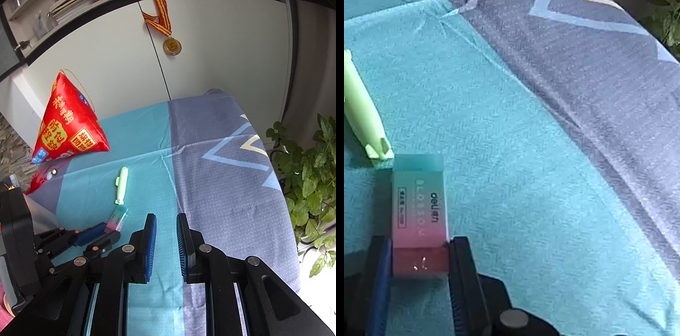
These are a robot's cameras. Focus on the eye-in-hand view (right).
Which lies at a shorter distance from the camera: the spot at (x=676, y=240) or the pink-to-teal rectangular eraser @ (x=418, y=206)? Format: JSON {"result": "pink-to-teal rectangular eraser @ (x=418, y=206)"}
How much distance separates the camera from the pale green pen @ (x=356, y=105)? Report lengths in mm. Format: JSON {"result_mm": 142}
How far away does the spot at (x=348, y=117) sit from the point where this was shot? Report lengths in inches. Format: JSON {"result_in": 5.6}
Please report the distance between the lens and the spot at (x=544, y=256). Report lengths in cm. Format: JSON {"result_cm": 14.4}
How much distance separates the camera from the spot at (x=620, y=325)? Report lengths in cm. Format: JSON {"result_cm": 13.7}
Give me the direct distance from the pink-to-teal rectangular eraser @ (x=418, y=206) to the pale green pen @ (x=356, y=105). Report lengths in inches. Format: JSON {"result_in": 2.1}
